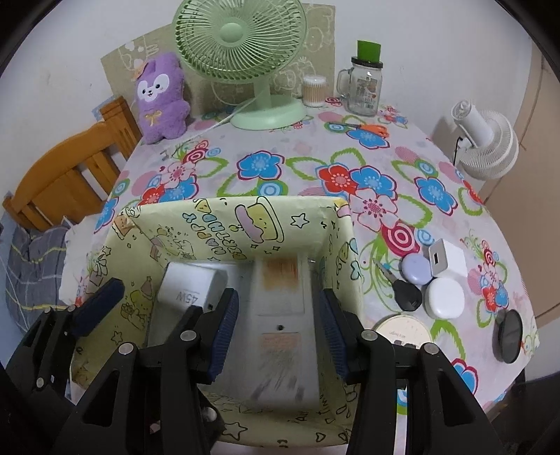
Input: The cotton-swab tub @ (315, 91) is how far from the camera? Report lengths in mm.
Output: The estimated depth of the cotton-swab tub @ (315, 91) from the camera is 414 mm.
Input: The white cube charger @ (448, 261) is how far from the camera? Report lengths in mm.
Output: The estimated depth of the white cube charger @ (448, 261) from the camera is 172 mm.
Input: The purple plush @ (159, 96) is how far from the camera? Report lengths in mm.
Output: The estimated depth of the purple plush @ (159, 96) from the camera is 340 mm.
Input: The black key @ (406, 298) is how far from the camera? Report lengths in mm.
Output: The estimated depth of the black key @ (406, 298) from the camera is 189 mm.
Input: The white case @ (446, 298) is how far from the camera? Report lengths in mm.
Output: The estimated depth of the white case @ (446, 298) from the camera is 168 mm.
